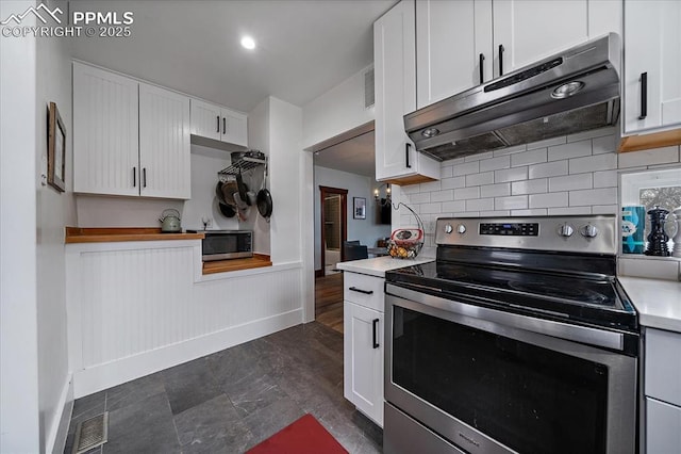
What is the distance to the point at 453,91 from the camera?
4.26 ft

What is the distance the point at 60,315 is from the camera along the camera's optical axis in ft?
4.92

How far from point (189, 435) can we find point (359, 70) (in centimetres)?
295

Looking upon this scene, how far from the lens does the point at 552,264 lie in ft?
3.66

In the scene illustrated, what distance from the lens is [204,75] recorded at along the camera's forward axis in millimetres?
2287

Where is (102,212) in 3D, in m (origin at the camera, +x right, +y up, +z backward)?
(-2.36, 0.14, -2.45)

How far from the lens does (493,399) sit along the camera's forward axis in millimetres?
879

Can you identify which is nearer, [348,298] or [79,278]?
[348,298]

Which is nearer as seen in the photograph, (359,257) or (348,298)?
(348,298)

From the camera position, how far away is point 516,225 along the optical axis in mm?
1255

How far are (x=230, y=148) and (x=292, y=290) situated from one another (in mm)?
1953

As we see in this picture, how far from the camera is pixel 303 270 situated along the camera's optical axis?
3020mm

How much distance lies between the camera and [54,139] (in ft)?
4.40

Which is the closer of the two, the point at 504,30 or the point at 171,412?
the point at 504,30

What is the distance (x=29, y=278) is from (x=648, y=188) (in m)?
2.56

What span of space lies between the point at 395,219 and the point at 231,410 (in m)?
1.72

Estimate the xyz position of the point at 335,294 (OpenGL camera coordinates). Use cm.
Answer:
(-8, -116, -423)

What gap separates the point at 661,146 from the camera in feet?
3.27

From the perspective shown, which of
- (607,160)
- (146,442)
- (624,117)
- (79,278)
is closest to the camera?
(624,117)

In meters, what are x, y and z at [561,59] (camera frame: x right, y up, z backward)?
(0.79, 0.60, -0.88)

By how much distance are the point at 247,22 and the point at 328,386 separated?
8.67ft

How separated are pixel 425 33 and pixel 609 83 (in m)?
0.94

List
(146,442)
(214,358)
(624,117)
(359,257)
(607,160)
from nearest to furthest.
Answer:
1. (624,117)
2. (607,160)
3. (146,442)
4. (214,358)
5. (359,257)
